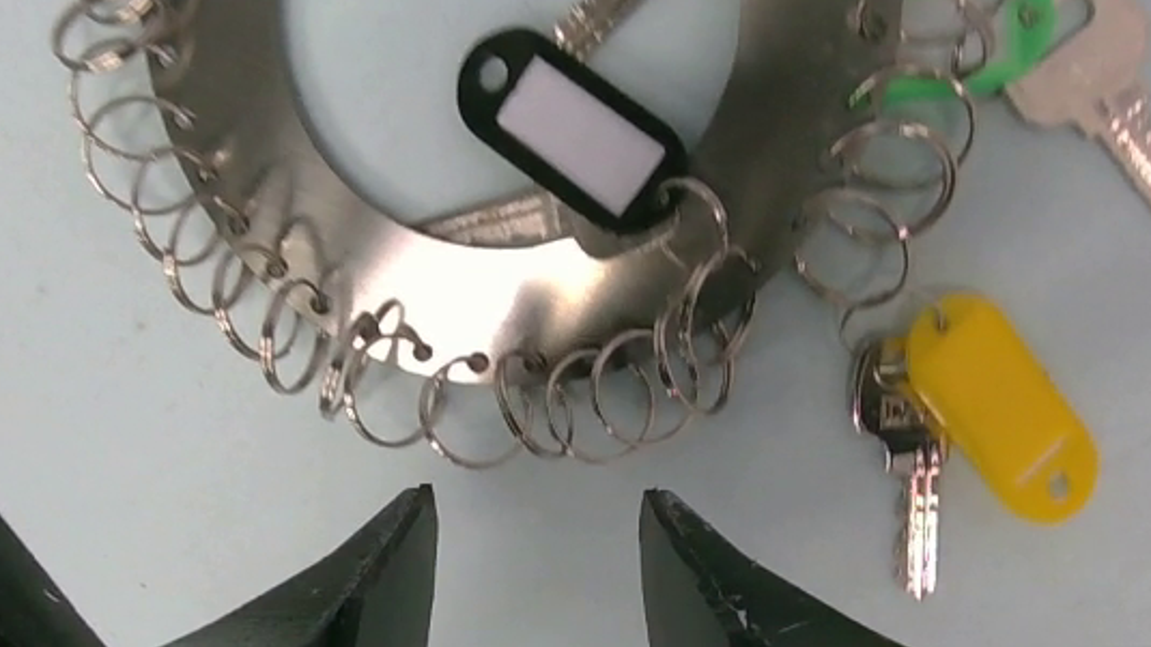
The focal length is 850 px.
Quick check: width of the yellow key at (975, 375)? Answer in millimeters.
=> I'd say 21 millimeters.
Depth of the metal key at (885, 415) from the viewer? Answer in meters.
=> It's roughly 0.162 meters from the lens.
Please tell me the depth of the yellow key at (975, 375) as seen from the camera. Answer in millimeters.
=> I'd say 155 millimeters.
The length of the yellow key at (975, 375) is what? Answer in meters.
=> 0.048 meters or so.
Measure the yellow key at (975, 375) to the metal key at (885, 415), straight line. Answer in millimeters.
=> Close to 17 millimeters.
